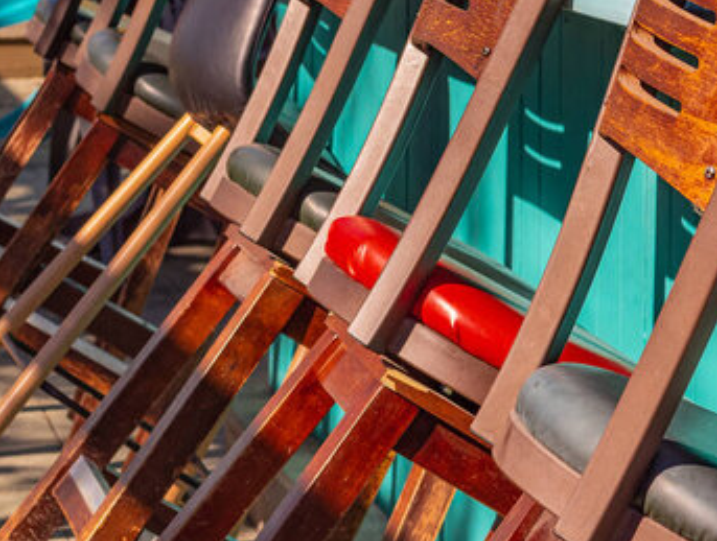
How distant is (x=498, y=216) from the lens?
2.99 meters

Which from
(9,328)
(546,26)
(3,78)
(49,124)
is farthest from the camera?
(3,78)

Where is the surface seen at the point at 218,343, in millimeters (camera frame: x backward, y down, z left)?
(-2400, 95, 181)

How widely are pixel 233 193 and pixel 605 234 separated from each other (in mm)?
936

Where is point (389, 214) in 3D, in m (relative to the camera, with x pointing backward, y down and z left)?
(-2.26, -0.07, -0.04)

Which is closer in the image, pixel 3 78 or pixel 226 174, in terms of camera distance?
pixel 226 174

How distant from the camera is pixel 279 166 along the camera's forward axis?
7.27ft

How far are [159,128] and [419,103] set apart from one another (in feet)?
3.84

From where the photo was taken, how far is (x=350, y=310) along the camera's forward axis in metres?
1.92

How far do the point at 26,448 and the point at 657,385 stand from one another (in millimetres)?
2950

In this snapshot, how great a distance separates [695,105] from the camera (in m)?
1.41

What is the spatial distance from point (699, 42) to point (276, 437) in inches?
35.3

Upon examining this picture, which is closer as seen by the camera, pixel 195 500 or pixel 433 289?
pixel 433 289

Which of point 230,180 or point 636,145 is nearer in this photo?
point 636,145

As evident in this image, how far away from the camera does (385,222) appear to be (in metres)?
2.16

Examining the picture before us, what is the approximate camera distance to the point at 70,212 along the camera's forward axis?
371cm

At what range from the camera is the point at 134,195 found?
3116mm

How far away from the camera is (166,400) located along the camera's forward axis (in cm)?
360

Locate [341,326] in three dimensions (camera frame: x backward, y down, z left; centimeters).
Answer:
(-201, 6, 2)

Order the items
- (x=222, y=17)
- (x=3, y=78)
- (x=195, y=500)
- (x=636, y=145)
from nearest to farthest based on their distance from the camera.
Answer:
(x=636, y=145)
(x=195, y=500)
(x=222, y=17)
(x=3, y=78)

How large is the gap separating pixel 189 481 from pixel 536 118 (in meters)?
0.88

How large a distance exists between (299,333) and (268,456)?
33 cm

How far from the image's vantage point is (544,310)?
158 cm
